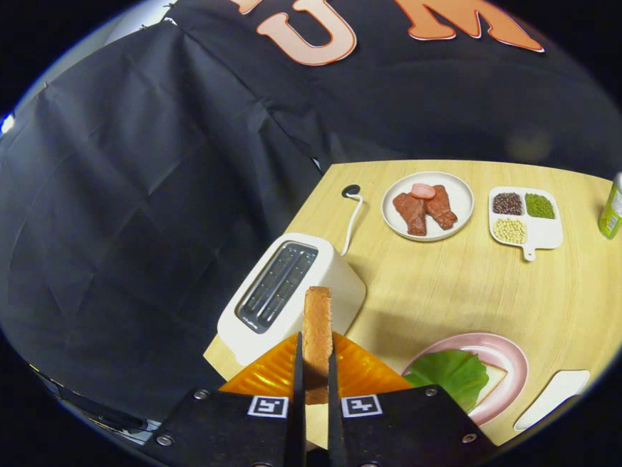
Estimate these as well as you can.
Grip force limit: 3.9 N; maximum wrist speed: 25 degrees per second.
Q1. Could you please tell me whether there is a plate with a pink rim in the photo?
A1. Yes, there is.

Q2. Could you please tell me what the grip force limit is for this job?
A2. The grip force limit is 3.9 N.

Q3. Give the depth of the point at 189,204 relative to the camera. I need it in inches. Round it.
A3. About 30 inches.

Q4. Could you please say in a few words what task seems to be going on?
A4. Making a sandwich with toast

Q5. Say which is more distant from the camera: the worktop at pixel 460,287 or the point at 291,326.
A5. The worktop at pixel 460,287.

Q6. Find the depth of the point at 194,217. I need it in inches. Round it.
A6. About 30 inches.

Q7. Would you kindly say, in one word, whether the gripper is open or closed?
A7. Closed

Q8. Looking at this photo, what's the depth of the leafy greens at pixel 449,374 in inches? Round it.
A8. About 8 inches.

